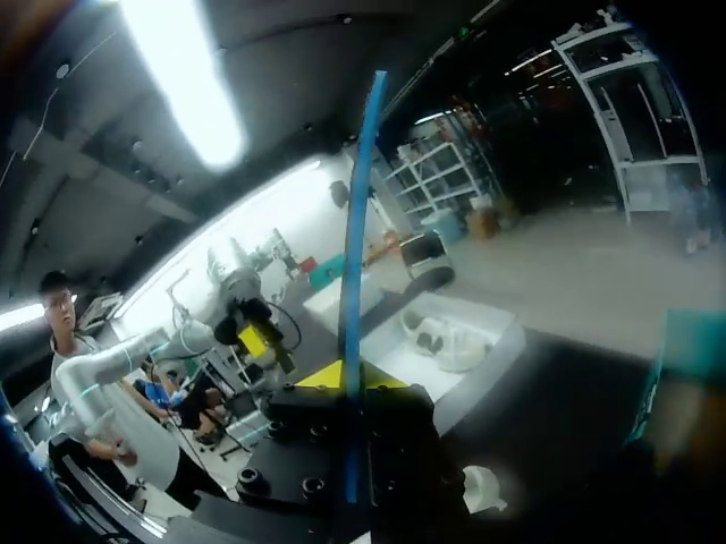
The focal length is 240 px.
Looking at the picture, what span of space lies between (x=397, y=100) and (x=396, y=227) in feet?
8.56

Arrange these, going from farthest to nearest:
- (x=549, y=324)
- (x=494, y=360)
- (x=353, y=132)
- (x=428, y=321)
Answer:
(x=353, y=132)
(x=549, y=324)
(x=428, y=321)
(x=494, y=360)

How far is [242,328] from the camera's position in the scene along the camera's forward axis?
0.968ft

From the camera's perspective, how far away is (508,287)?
5.811ft

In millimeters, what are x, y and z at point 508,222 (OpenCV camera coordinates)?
(2043, -677, 2675)

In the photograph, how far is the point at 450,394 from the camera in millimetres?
349

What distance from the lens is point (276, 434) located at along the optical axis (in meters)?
0.06

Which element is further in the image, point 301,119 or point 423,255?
point 301,119

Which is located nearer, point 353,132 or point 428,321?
point 428,321

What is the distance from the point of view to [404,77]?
2750mm

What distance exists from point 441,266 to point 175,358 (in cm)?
157.0

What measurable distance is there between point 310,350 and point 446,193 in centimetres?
353.4

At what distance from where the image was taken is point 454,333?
0.50 m

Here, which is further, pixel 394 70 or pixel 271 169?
pixel 271 169

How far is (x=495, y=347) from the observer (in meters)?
0.38

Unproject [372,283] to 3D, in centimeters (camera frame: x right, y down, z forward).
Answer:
(8.1, 5.0, 113.6)

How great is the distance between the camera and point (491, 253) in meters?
2.47

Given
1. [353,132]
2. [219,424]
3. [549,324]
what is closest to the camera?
[549,324]

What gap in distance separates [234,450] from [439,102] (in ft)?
18.97

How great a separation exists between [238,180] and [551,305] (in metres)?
5.08

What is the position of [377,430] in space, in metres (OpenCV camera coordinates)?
(0.007, 0.053, 0.069)

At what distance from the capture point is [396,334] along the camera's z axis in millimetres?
725

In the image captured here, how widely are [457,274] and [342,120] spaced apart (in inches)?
158.73
